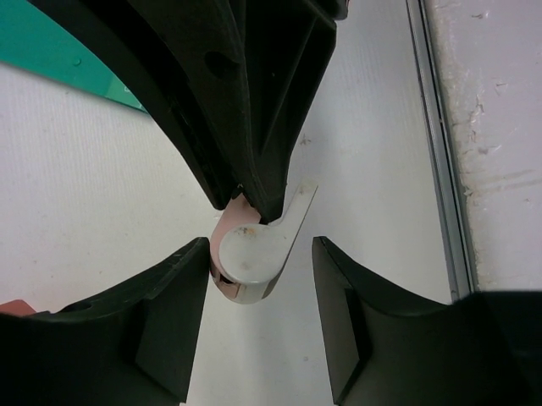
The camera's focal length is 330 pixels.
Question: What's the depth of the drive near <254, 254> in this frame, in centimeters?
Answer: 12.4 cm.

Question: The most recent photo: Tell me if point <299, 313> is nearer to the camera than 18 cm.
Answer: No.

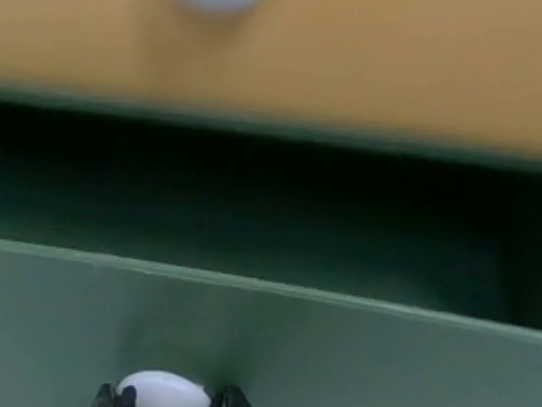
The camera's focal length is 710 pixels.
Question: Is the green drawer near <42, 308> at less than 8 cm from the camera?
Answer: No.

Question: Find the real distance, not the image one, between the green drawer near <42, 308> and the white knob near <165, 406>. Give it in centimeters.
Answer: 3.0 cm.

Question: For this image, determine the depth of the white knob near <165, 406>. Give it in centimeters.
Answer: 13.1 cm.

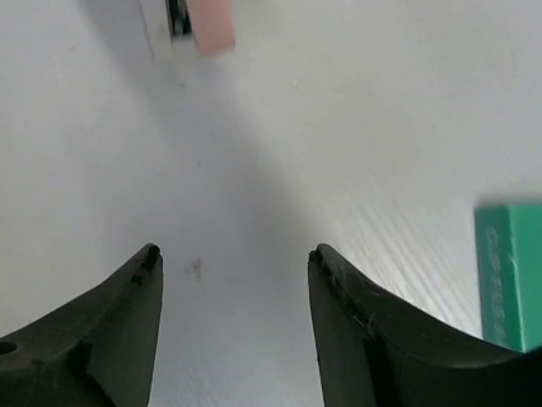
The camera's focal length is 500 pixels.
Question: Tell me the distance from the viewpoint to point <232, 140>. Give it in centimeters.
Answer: 26.1 cm.

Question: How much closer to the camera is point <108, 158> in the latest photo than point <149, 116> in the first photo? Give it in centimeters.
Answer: 4.2 cm.

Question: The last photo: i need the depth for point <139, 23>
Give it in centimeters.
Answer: 27.4 cm.

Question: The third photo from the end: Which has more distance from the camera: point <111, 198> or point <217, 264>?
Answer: Point <111, 198>.

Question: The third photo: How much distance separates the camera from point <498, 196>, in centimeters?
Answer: 24.6 cm.

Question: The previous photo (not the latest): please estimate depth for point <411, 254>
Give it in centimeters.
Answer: 21.6 cm.

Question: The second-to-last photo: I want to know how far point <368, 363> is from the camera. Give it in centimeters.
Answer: 12.7 cm.

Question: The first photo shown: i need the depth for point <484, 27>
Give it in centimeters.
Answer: 30.2 cm.

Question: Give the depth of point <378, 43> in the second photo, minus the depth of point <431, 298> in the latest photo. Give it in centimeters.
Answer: -10.0 cm.

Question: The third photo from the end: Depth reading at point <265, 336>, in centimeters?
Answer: 31.1 cm.

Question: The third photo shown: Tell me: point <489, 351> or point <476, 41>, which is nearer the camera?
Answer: Point <489, 351>.

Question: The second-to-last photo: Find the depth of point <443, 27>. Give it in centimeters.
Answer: 14.1 cm.

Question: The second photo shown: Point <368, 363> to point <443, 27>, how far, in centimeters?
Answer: 6.3 cm.

